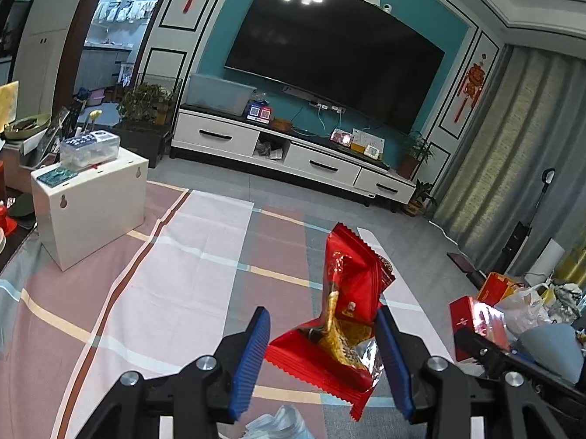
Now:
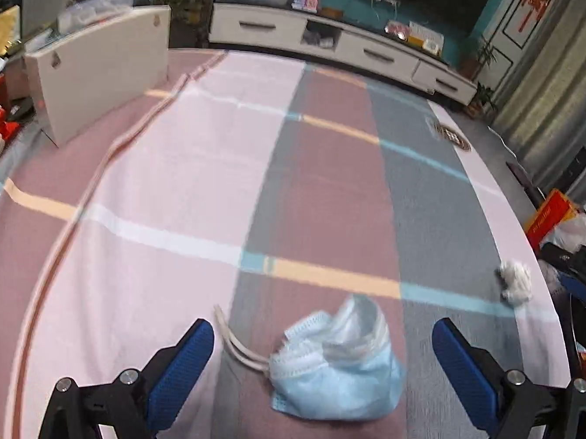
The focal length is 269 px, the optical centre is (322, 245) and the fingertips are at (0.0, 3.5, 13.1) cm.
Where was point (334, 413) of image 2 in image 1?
out of view
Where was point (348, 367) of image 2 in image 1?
out of view
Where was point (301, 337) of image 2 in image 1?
[256, 428]
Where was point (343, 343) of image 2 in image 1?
[280, 431]
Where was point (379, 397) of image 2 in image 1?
out of view
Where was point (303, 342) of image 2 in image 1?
[257, 431]
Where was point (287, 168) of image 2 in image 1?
[240, 315]
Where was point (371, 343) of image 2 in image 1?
[293, 429]
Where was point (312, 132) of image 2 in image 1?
[258, 281]
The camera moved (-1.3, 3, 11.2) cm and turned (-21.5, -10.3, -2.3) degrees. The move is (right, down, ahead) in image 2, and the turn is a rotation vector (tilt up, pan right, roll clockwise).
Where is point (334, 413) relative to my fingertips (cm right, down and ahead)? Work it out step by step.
In image 1: out of view, so can't triangulate
Estimated depth ≈ 11.3 cm
Right of the camera ≈ 0.6 cm
Down from the camera ≈ 8.2 cm
From the fingertips = (right, down, depth) − fingertips = (0.6, 8.2, 11.3) − (0.0, 3.5, 13.1) = (0.6, 4.7, -1.8) cm
Between the fingers? no
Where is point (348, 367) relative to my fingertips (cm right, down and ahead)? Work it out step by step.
In image 1: out of view, so can't triangulate
Estimated depth ≈ 12.1 cm
Right of the camera ≈ 1.3 cm
Down from the camera ≈ 6.0 cm
From the fingertips = (right, down, depth) − fingertips = (1.3, 6.0, 12.1) − (0.0, 3.5, 13.1) = (1.3, 2.5, -1.0) cm
Between the fingers? no
